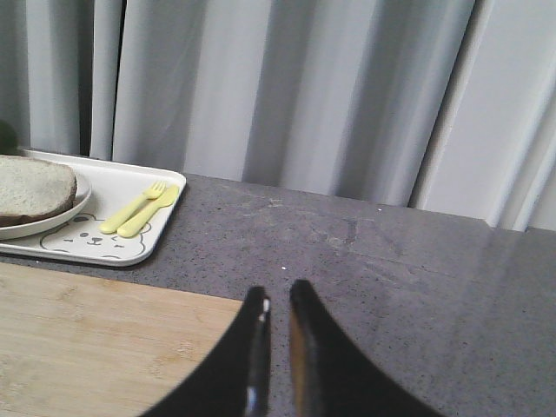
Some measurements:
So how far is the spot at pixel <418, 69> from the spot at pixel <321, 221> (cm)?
28.3 centimeters
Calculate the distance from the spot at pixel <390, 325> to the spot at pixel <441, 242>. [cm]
23.9 centimeters
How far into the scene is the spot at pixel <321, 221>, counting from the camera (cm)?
64.5 centimeters
